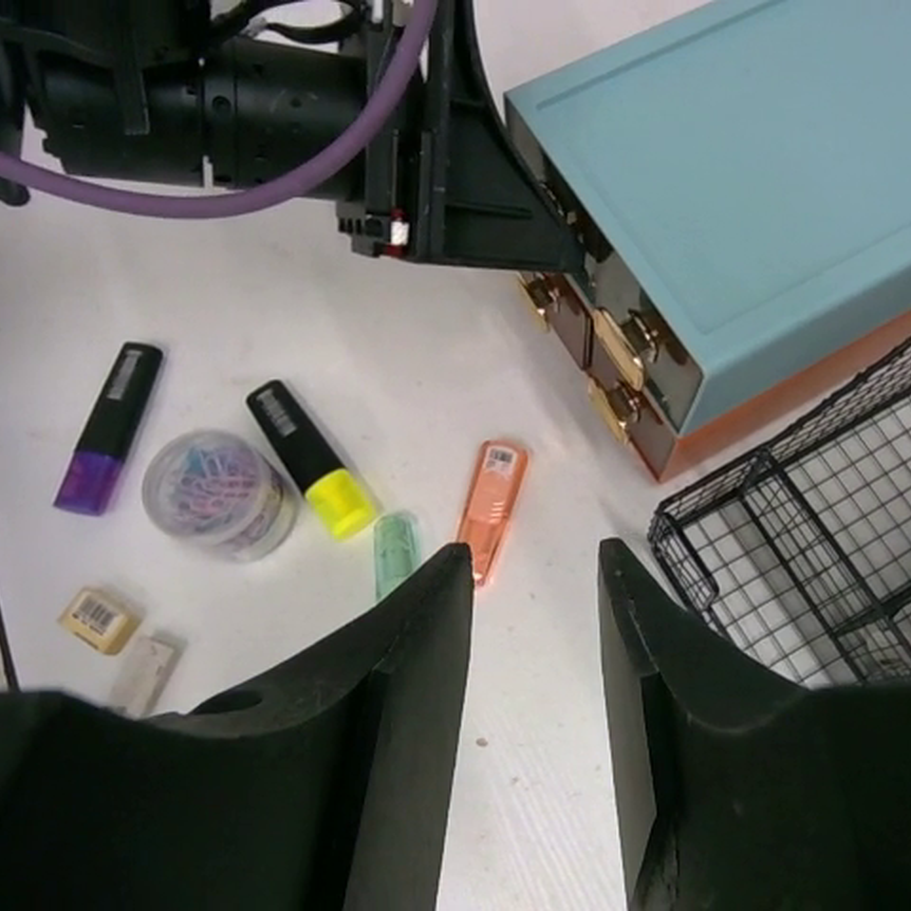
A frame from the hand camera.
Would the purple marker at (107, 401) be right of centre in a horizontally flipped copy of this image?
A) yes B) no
A
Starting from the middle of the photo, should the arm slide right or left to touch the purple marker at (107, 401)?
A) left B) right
A
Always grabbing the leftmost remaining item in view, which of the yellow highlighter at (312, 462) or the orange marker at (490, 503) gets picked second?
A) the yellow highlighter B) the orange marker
B
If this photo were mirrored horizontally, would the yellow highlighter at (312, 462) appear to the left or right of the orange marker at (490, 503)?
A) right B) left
A
